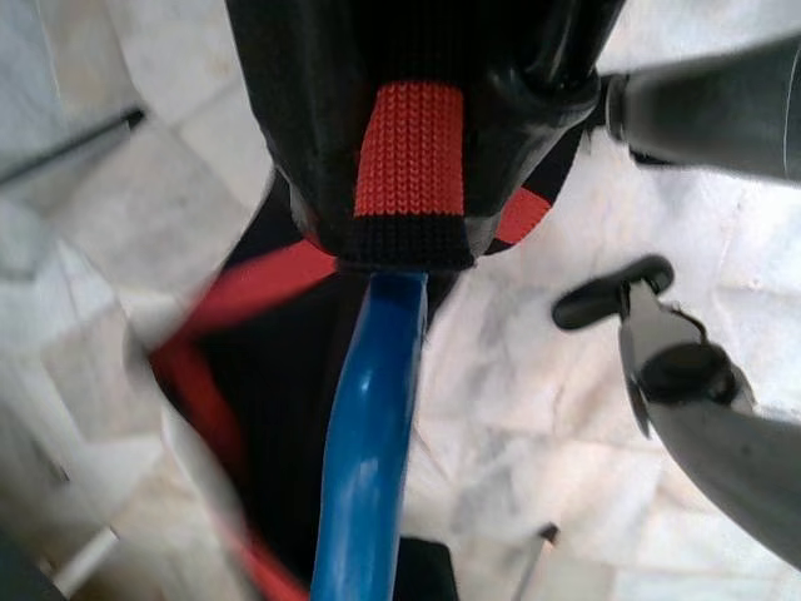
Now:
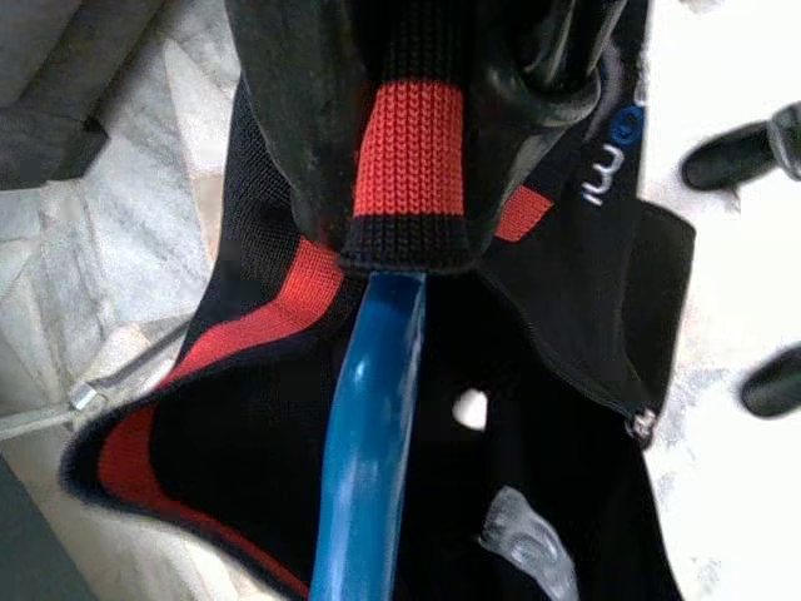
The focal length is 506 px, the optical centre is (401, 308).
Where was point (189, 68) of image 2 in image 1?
out of view
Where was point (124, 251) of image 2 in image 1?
out of view
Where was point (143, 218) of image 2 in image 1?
out of view
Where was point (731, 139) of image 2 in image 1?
hidden
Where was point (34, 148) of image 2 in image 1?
out of view
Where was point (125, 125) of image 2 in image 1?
out of view
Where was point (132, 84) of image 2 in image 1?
out of view
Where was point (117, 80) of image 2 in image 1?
out of view
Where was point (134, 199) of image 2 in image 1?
out of view
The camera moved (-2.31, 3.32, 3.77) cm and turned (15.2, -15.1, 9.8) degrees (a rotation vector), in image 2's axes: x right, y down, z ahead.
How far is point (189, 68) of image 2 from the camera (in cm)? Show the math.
Match in image 1: out of view, so can't triangulate
Depth ≈ 94.3 cm
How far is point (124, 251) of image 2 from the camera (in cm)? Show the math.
Match in image 1: out of view, so can't triangulate
Depth ≈ 105.0 cm
